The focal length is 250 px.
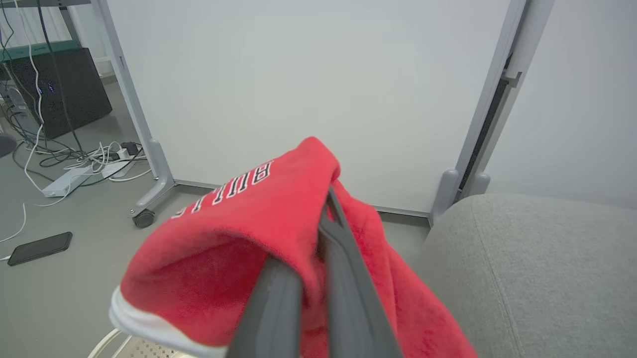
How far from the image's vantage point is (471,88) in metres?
0.548

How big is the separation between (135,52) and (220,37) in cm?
28.1

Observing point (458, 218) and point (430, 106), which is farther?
point (430, 106)

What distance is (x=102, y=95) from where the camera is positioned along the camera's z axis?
5.711 ft

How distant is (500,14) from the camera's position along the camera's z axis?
46.3cm

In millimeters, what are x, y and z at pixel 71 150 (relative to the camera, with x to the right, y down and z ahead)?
(-1325, -137, 1253)

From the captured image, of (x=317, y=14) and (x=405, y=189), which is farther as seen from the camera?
(x=405, y=189)

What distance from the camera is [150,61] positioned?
67.6 centimetres

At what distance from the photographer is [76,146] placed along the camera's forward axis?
132.5 centimetres

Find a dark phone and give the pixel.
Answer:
(39, 247)

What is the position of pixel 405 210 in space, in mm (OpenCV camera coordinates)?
(282, 108, 775)

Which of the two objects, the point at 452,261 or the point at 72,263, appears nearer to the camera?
the point at 452,261

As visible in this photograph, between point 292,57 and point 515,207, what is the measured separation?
54.8 centimetres

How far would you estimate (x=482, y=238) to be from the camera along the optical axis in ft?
1.096

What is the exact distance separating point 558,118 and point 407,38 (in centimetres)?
40.0

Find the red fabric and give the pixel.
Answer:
(233,229)

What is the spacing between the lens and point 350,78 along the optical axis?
59.2cm

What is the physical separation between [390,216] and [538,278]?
610 millimetres

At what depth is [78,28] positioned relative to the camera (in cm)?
174.6
